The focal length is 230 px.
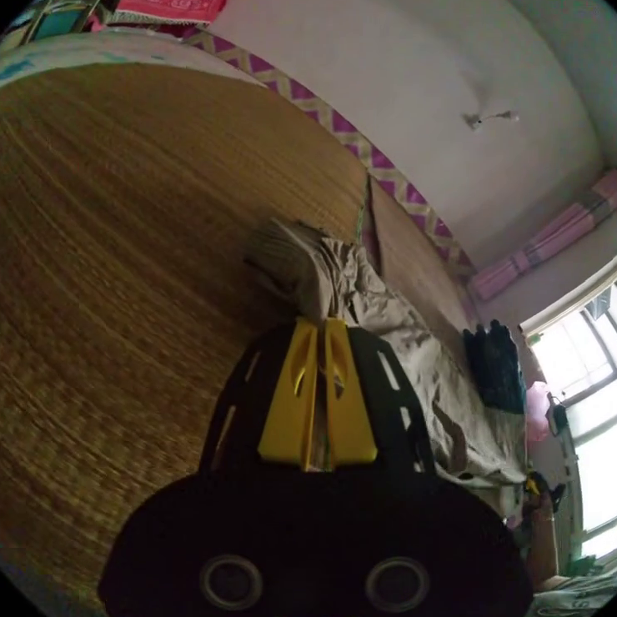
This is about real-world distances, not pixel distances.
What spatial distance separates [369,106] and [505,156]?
4.435 ft

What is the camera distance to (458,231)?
206.4 cm

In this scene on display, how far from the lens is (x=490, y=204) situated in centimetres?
179.1

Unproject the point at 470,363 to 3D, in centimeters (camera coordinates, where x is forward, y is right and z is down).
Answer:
(85.6, 70.1, 23.6)

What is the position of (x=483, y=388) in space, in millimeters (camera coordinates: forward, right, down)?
(761, 707, 327)

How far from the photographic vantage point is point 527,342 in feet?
5.18

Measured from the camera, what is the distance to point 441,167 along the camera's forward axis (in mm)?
1687

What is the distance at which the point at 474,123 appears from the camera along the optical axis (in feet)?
4.35

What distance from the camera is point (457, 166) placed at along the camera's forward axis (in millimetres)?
1639

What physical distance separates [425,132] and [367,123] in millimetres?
508

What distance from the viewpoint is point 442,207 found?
1.94m

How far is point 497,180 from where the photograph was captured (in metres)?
1.61

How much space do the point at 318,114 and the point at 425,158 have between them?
0.99 meters

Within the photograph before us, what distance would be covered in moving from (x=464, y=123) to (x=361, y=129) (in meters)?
0.92

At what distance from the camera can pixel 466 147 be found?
149.9cm

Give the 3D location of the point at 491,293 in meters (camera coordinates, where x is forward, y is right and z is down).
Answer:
(2.033, 1.935, -0.175)

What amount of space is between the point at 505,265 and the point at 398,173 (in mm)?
1445

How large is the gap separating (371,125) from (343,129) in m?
0.24
